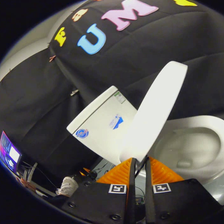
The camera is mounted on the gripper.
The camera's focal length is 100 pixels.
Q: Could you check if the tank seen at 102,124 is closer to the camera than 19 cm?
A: no
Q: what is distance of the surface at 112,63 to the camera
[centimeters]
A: around 77.0 cm
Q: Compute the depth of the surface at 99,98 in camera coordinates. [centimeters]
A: around 48.7 cm
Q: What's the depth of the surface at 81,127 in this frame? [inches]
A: around 16.4 in
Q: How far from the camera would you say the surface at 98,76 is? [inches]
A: around 38.8 in
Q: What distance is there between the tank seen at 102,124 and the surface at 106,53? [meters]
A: around 0.668 m
